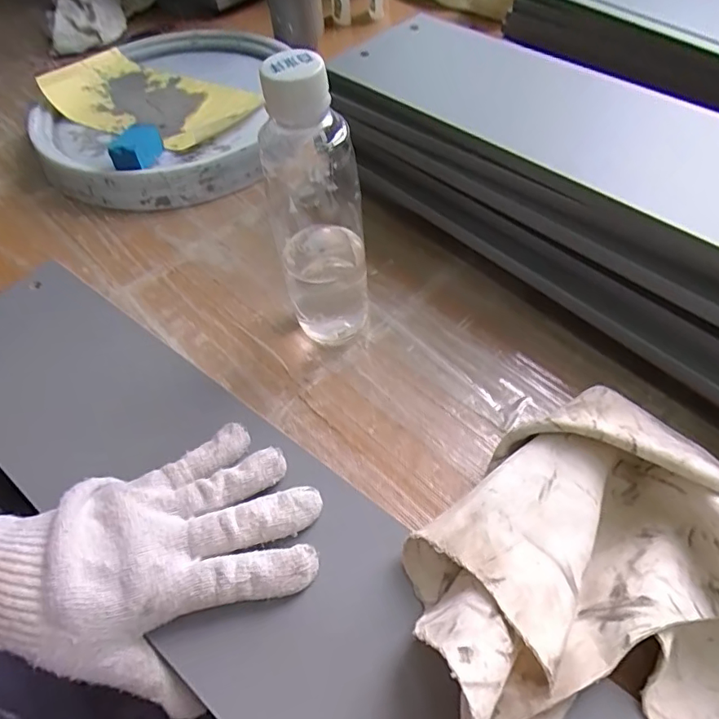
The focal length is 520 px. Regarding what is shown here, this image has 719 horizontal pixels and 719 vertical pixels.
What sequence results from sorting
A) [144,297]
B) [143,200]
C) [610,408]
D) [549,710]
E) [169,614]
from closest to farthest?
[549,710] → [169,614] → [610,408] → [144,297] → [143,200]

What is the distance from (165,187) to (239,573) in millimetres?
349

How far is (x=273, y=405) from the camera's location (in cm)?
35.3

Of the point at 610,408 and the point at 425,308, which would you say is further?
the point at 425,308

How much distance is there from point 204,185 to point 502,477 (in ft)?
1.186

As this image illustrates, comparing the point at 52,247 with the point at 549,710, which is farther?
the point at 52,247

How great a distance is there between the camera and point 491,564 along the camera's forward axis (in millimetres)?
244

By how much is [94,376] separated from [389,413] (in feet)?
0.728

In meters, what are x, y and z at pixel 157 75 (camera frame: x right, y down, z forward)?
(-0.216, -0.304, 0.552)

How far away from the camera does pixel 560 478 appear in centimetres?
27.4

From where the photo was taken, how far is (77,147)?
0.506m

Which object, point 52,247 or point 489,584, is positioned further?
point 52,247

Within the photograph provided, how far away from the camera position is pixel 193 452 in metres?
0.307

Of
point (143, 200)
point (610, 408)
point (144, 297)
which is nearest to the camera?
point (610, 408)

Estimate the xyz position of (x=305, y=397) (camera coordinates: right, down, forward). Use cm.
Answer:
(-3.7, 2.6, 35.7)

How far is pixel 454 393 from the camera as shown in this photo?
355 mm

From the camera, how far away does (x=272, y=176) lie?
0.270m

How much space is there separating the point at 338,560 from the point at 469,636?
85 millimetres

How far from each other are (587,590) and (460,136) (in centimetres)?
29.4

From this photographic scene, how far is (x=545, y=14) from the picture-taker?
0.581m

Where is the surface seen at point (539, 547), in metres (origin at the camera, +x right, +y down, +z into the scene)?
(0.087, 0.090, 0.249)

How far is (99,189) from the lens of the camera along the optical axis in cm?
46.8

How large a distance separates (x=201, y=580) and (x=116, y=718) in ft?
0.818
